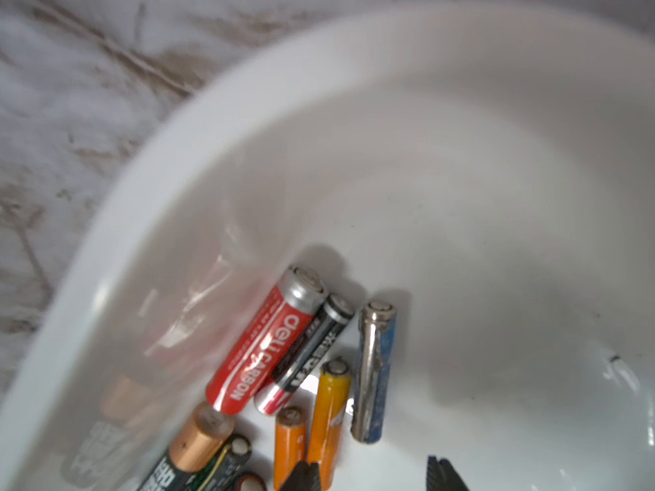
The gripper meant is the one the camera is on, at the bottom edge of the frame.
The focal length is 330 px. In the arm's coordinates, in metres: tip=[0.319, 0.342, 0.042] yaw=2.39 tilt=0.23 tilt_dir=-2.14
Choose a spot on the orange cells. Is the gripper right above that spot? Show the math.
Orange cells: pixel (330, 419)
Going straight down, the gripper lands at: (378, 439)
Offset right in the image ≈ -0.016 m
Offset up in the image ≈ 0.007 m
Image right, in the arm's axes = (cos(yaw), sin(yaw)) = (cos(2.39), sin(2.39)) = (-0.731, 0.683)
Image up, in the arm's axes = (-sin(yaw), cos(yaw)) = (-0.683, -0.731)
Move = offset right · image right + offset up · image up = -0.016 · (-0.731, 0.683) + 0.007 · (-0.683, -0.731) = (0.007, -0.016) m
Goal = tip + move = (0.319, 0.342) + (0.007, -0.016) = (0.326, 0.326) m
Distance to move = √(0.007² + (-0.016)²) = 0.017 m
Lined up (within 0.02 m)? 0.017 < 0.02, so yes
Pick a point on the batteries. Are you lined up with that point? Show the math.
Batteries: pixel (292, 422)
Going straight down, the gripper lands at: (378, 439)
Offset right in the image ≈ -0.029 m
Offset up in the image ≈ 0.006 m
Image right, in the arm's axes = (cos(yaw), sin(yaw)) = (cos(2.39), sin(2.39)) = (-0.731, 0.683)
Image up, in the arm's axes = (-sin(yaw), cos(yaw)) = (-0.683, -0.731)
Move = offset right · image right + offset up · image up = -0.029 · (-0.731, 0.683) + 0.006 · (-0.683, -0.731) = (0.017, -0.024) m
Goal = tip + move = (0.319, 0.342) + (0.017, -0.024) = (0.336, 0.318) m
Distance to move = √(0.017² + (-0.024)²) = 0.029 m
Lined up (within 0.02 m)? 0.029 ≥ 0.02, so no
